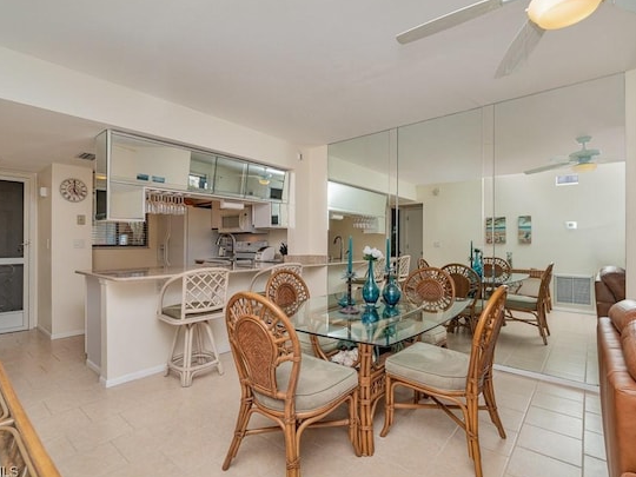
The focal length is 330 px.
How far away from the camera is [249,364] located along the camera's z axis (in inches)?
65.2

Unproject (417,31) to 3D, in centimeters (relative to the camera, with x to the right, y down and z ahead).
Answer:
(46, -97, 152)

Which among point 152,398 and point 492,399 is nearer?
point 492,399

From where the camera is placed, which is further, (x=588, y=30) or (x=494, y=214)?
(x=494, y=214)

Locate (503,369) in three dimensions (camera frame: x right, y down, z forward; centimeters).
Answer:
(179, 126, 318)

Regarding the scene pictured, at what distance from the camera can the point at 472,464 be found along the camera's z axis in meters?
1.80

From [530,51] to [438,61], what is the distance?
844 millimetres

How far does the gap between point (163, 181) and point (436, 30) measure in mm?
2712

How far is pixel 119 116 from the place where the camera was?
2716 millimetres

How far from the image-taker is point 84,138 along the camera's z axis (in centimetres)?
305

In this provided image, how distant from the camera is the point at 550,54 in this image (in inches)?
91.1

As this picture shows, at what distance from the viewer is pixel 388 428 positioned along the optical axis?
2063 mm

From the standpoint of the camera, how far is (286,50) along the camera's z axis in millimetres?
2222

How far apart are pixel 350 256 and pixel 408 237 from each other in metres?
1.74

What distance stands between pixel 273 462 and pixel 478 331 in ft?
4.32

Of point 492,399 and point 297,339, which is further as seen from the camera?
point 492,399

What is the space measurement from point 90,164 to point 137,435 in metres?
3.56

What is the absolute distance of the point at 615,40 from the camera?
84.4 inches

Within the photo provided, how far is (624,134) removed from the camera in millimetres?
2584

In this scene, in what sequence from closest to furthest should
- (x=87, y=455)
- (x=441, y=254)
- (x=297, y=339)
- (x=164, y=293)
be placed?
1. (x=297, y=339)
2. (x=87, y=455)
3. (x=164, y=293)
4. (x=441, y=254)

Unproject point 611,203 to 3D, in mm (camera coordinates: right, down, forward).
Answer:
(2440, -295, 2734)

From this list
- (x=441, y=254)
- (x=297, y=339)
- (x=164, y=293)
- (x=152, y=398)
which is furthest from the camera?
(x=441, y=254)

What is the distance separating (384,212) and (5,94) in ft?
11.9
